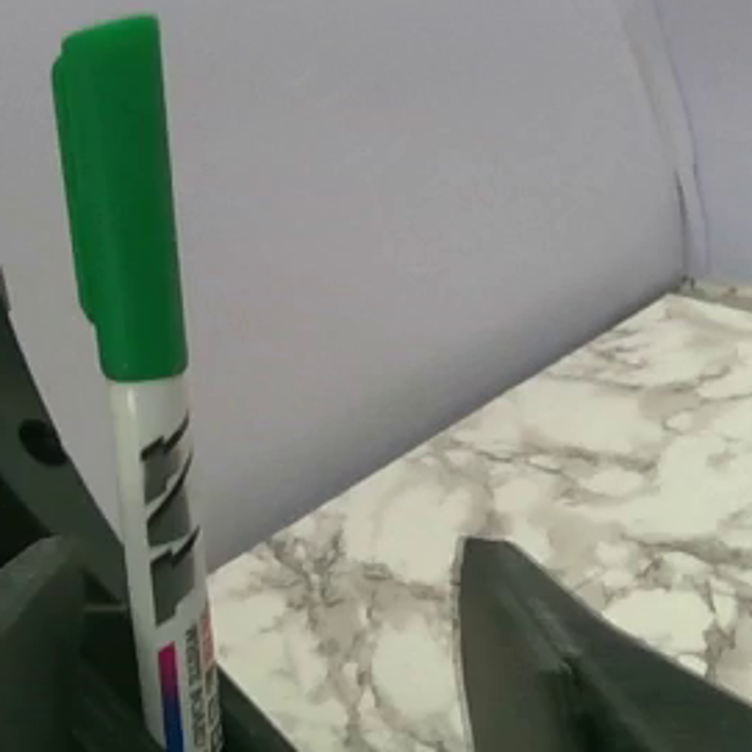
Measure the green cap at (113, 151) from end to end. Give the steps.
Actual size ≈ 4.1 cm
Edges: (103, 26), (134, 382)
Size in the image = √((134 − 103)² + (382 − 26)²) = 357 px
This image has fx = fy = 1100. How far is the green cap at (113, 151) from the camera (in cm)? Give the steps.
Distance = focal length × actual size ÷ size in the image = 1100 × 4.1 ÷ 357 = 12.6 cm
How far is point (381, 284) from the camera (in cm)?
75.1
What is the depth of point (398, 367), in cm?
77.4
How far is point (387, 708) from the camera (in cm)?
54.3
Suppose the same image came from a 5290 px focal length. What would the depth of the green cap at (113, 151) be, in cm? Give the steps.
Distance = focal length × actual size ÷ size in the image = 5290 × 4.1 ÷ 357 = 60.8 cm
